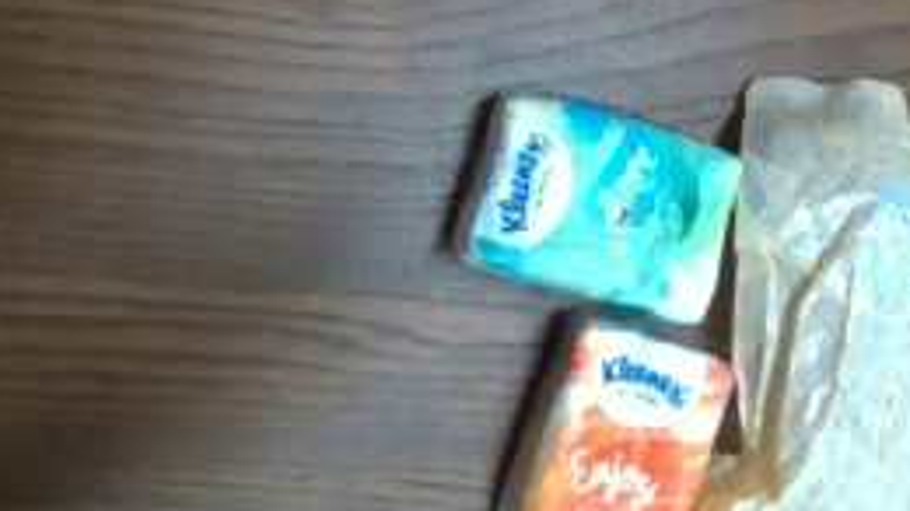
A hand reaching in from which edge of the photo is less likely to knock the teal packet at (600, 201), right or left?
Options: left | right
left
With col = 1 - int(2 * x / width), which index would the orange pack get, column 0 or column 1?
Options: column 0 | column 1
column 0
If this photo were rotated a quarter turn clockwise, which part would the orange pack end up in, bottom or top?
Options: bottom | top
bottom
